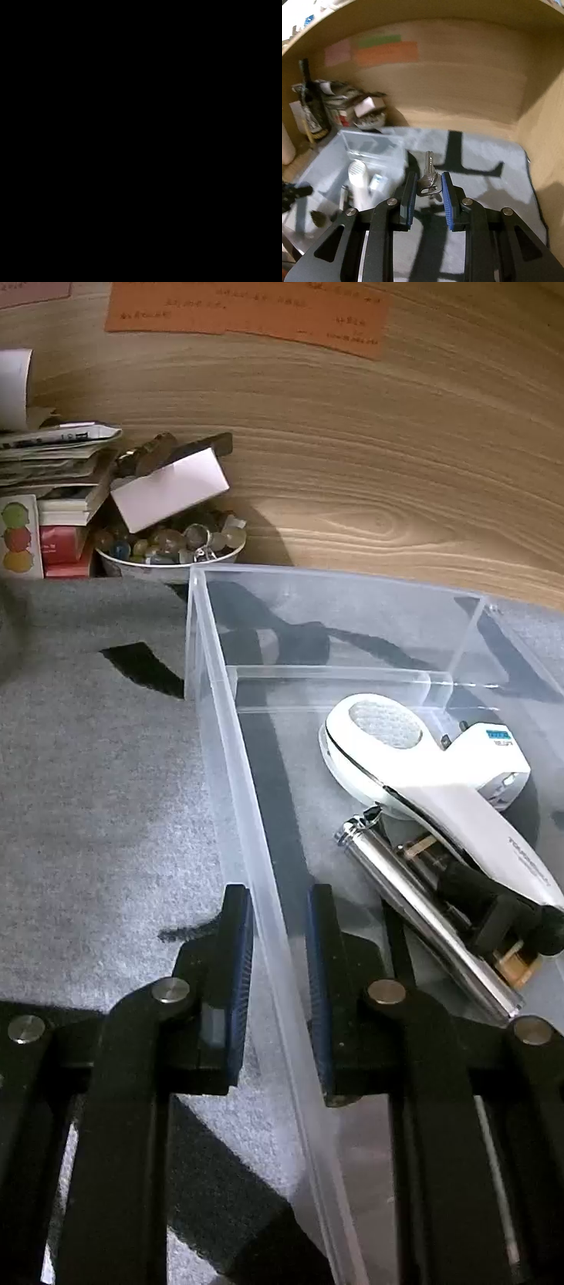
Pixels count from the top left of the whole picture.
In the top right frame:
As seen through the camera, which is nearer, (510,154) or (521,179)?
(521,179)

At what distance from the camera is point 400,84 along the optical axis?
37.3 cm

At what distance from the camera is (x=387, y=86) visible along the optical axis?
38.3cm

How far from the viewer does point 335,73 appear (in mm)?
381

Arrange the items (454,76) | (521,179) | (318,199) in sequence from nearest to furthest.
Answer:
(318,199), (521,179), (454,76)

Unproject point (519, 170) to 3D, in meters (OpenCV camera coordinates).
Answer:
(0.223, 0.068, 0.246)

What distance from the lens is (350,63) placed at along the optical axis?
35.0 centimetres

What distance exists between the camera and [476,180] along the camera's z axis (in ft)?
0.810

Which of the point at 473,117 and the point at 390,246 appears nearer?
the point at 390,246

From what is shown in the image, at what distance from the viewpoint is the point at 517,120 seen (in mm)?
327

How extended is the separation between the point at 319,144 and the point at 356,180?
224 millimetres

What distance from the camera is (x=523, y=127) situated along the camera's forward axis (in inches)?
11.60

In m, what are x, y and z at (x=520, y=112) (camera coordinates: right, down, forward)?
(0.287, -0.088, 0.311)

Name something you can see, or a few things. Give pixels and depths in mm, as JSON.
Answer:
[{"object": "grey mat", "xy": [496, 152], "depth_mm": 295}]

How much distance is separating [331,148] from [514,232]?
0.311 meters

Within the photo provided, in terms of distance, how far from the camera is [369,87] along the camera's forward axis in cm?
39.6

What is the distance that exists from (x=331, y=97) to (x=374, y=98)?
0.150m

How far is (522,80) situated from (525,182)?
0.882 feet
